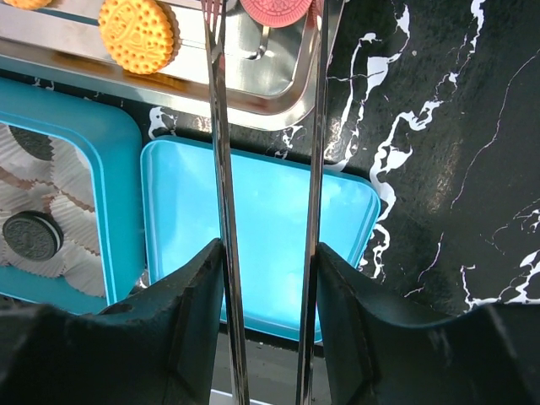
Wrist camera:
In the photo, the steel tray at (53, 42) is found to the left of the gripper.
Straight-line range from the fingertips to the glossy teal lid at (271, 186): 11.5 centimetres.
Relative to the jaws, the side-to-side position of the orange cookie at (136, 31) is 8.3 centimetres left.
